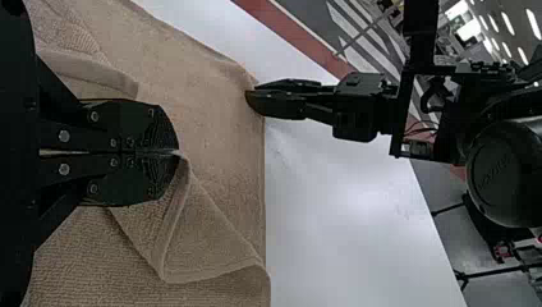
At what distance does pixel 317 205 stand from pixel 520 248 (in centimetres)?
543.5

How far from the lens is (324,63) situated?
10.015 feet

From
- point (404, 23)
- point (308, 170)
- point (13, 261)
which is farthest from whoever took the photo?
point (308, 170)

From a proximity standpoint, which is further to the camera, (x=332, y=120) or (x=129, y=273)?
(x=332, y=120)

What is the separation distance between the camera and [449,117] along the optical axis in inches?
10.89

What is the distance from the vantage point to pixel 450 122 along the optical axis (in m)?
0.28

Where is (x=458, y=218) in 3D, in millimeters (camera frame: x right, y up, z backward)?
(2504, -880, -3669)

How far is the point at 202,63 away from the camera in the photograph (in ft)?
1.14

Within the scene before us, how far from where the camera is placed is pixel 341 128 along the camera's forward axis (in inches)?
12.07

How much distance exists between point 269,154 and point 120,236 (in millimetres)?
204

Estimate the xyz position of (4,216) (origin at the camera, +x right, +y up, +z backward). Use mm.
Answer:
(-98, -24, -101)

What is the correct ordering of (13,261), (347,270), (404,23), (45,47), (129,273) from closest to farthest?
1. (13,261)
2. (129,273)
3. (45,47)
4. (404,23)
5. (347,270)

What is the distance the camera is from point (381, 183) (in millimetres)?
552

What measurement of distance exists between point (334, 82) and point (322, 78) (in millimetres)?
41

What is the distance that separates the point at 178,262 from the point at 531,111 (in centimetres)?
31.6

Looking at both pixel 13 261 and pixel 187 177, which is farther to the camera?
pixel 187 177

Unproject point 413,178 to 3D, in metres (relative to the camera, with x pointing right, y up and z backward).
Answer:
(0.359, -0.066, -0.694)

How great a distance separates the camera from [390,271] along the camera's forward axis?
1.390ft

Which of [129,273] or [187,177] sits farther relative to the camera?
[187,177]

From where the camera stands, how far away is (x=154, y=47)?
304 mm

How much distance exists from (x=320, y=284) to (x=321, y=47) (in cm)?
326.7

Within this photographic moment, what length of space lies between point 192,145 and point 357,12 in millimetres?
6413

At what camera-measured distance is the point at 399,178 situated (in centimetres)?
63.4
